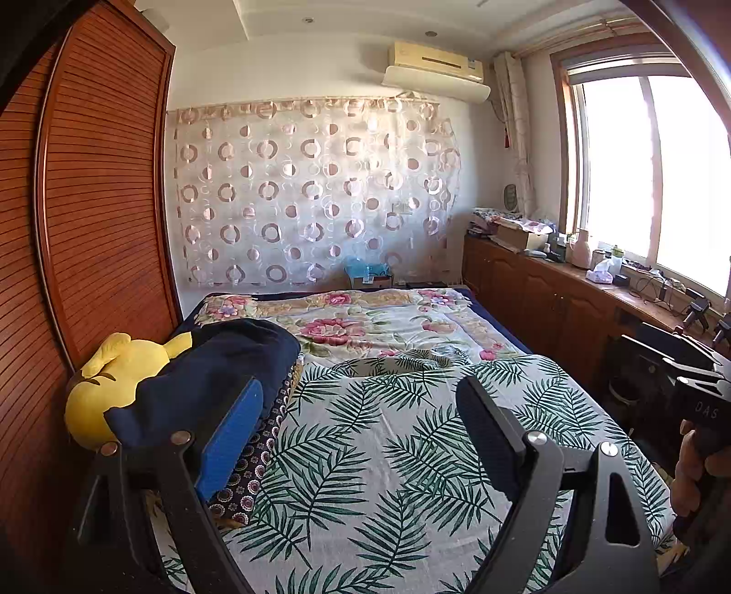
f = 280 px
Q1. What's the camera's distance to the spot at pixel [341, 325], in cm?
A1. 115.9cm or so.

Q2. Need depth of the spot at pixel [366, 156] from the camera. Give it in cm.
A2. Depth: 176.1cm.

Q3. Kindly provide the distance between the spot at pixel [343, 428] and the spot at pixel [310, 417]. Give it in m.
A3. 0.049m or so.

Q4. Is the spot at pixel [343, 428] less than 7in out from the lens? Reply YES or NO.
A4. NO.

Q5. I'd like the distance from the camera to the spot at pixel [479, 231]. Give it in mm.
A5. Close to 1935mm.

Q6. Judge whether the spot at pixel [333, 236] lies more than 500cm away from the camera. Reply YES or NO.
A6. NO.

